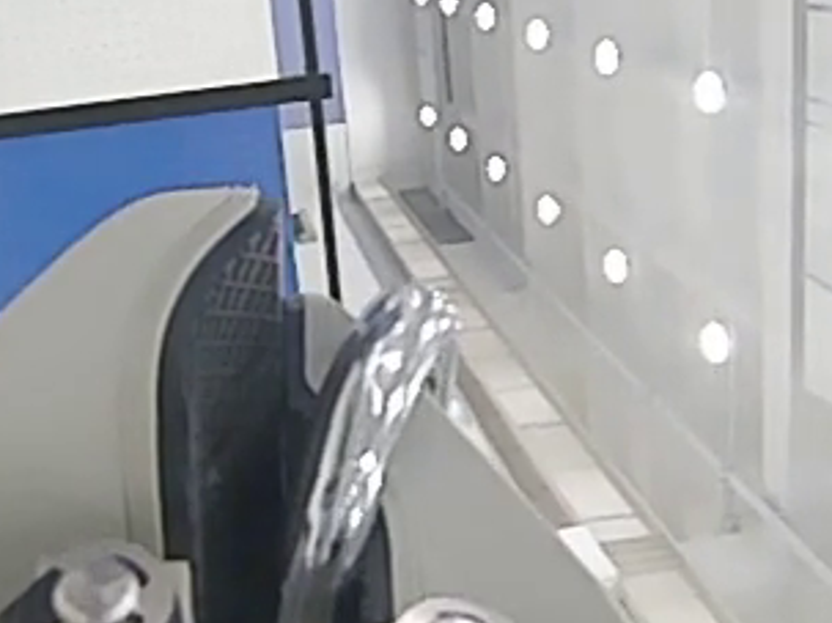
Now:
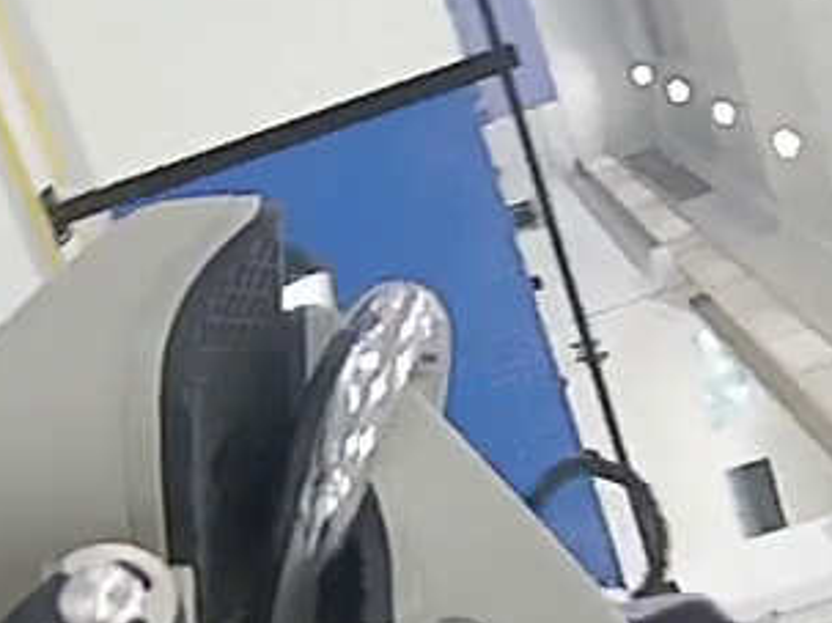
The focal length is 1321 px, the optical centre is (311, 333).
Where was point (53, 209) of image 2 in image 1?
out of view
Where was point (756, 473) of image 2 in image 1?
hidden
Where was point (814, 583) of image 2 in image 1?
out of view
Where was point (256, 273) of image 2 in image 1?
on the gripper
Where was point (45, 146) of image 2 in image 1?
out of view
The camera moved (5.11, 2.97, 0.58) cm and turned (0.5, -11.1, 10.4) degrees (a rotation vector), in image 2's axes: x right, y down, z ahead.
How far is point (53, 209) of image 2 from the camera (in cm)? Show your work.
In image 1: out of view, so can't triangulate
Estimated depth ~ 305.6 cm
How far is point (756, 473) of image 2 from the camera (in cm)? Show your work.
In image 1: hidden, so can't triangulate
Estimated depth ~ 737.7 cm
